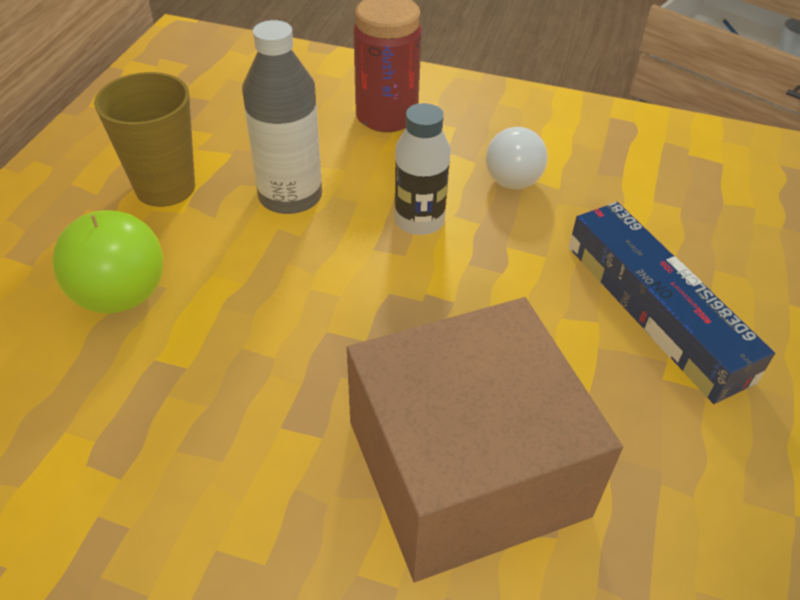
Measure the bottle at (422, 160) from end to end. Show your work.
Actual size ≈ 11.6 cm
Opposite edges: (417, 234), (426, 103)
Size in pixels = √((426 − 417)² + (234 − 103)²) = 131 px
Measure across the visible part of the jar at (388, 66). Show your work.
Actual size ≈ 6.2 cm
Opposite edges: (354, 66), (419, 66)
Size in pixels = 419 − 354 = 65 px
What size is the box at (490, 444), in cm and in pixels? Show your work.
Actual size ≈ 15.0 cm
Opposite edges: (444, 319), (526, 541)
Size in pixels = √((526 − 444)² + (541 − 319)²) = 237 px
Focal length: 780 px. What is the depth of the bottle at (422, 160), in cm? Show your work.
Depth = focal length × actual size ÷ size in pixels = 780 × 11.6 ÷ 131 = 69.1 cm
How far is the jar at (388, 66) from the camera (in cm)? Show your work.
Depth = focal length × actual size ÷ size in pixels = 780 × 6.2 ÷ 65 = 74.4 cm
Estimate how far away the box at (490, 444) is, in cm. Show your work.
Depth = focal length × actual size ÷ size in pixels = 780 × 15.0 ÷ 237 = 49.4 cm
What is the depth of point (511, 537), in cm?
48.6
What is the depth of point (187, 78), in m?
0.854
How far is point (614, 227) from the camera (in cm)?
64.7
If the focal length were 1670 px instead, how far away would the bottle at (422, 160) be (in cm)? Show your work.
Depth = focal length × actual size ÷ size in pixels = 1670 × 11.6 ÷ 131 = 147.9 cm
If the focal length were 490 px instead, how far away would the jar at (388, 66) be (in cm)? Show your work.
Depth = focal length × actual size ÷ size in pixels = 490 × 6.2 ÷ 65 = 46.7 cm
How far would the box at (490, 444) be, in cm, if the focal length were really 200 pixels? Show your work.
Depth = focal length × actual size ÷ size in pixels = 200 × 15.0 ÷ 237 = 12.7 cm
